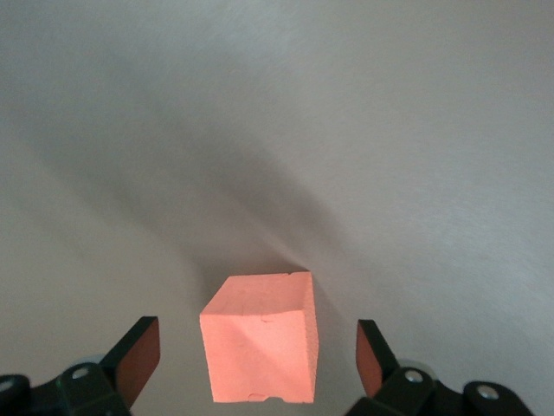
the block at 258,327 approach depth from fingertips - 0.006 meters
